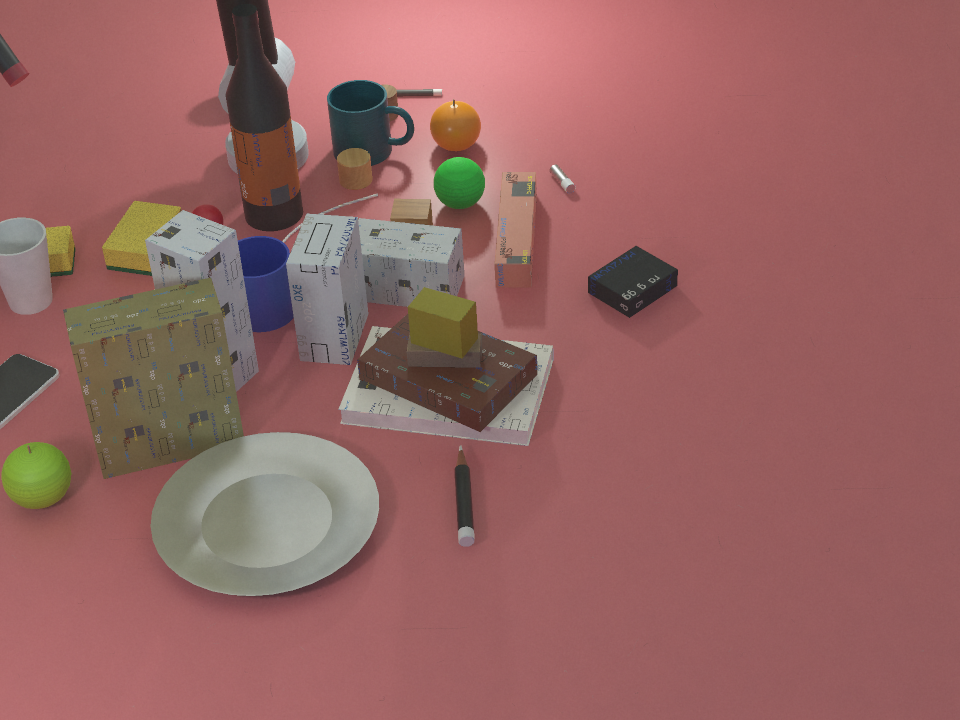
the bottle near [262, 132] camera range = 2.31 m.
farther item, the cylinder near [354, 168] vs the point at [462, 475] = The cylinder near [354, 168].
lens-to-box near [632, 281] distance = 2.25 m.
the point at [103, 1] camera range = 2.88 m.
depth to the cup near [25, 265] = 2.25 m.
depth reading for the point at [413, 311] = 2.07 m.
